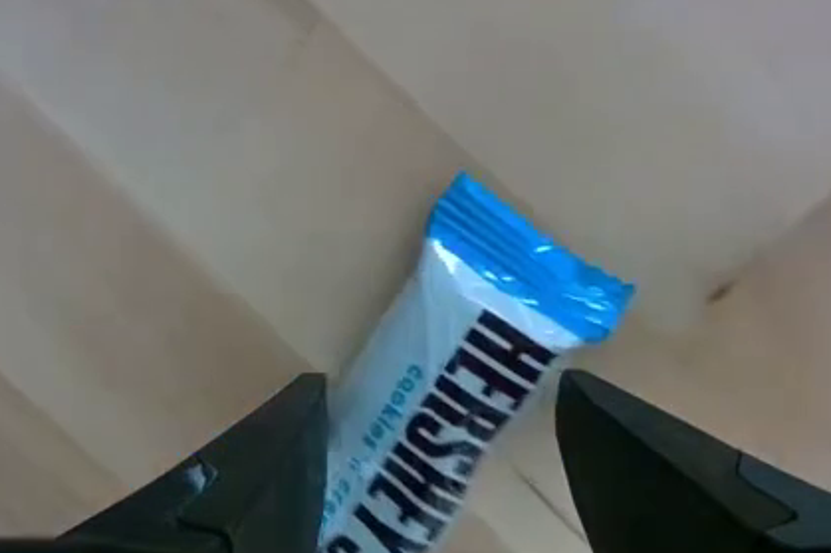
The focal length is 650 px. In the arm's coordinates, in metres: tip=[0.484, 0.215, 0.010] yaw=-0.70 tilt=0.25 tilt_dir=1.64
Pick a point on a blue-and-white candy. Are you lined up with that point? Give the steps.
Blue-and-white candy: pixel (492, 349)
Going straight down, the gripper lands at: (463, 407)
Offset right in the picture ~ 0.004 m
Offset up in the picture ~ 0.012 m
Picture right, in the arm's axes = (cos(yaw), sin(yaw)) = (cos(-0.70), sin(-0.70)) = (0.765, -0.644)
Picture up, in the arm's axes = (-sin(yaw), cos(yaw)) = (0.644, 0.765)
Move = offset right * picture right + offset up * picture up = 0.004 * (0.765, -0.644) + 0.012 * (0.644, 0.765) = (0.011, 0.007) m
Target = tip + move = (0.484, 0.215) + (0.011, 0.007) = (0.495, 0.222) m
Length of the move = sqrt(0.011**2 + 0.007**2) = 0.013 m
Lined up (within 0.02 m)? 0.013 < 0.02, so yes
